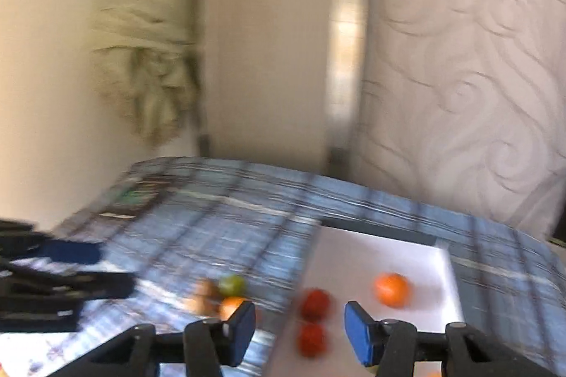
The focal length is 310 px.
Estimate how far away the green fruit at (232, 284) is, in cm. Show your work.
Physical size ≈ 3.0 cm
Edges: (218, 286), (245, 284)
Apparent size = √((245 - 218)² + (286 - 284)²) = 27 px
Distance from the camera = focal length · physical size / apparent size = 310 · 3.0 / 27 = 34.4 cm
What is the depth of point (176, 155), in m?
0.736
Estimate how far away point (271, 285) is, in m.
0.345
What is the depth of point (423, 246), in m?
0.380
